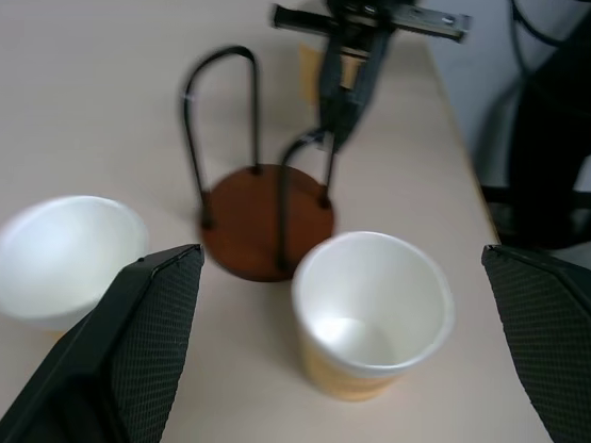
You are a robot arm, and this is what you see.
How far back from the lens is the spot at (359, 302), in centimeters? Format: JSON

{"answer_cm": 25.8}

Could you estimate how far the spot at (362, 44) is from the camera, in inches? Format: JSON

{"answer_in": 9.4}

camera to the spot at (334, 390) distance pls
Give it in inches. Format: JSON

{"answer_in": 9.3}

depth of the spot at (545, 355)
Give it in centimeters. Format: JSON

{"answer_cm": 7.8}

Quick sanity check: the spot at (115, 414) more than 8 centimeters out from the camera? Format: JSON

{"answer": false}

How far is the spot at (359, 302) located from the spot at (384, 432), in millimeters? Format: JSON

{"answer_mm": 75}

